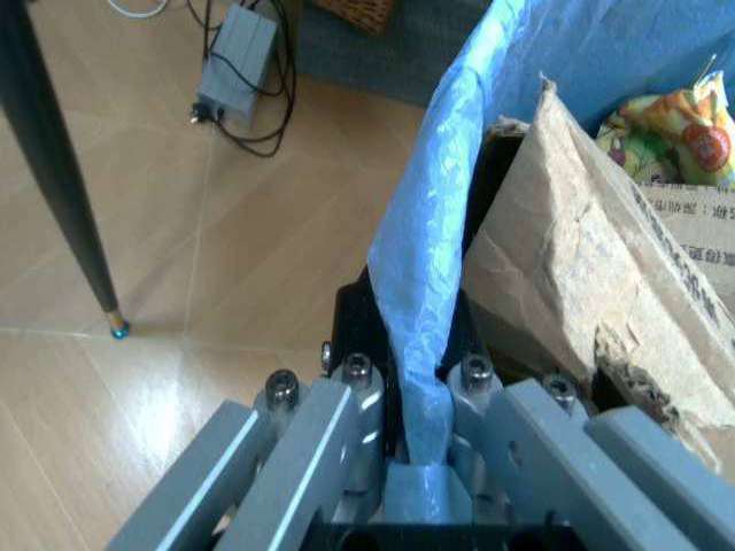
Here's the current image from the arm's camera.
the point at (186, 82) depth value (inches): 37.4
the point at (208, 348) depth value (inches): 31.0
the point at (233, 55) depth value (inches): 37.5
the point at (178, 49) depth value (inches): 38.1
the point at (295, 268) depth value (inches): 34.9
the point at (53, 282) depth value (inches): 29.4
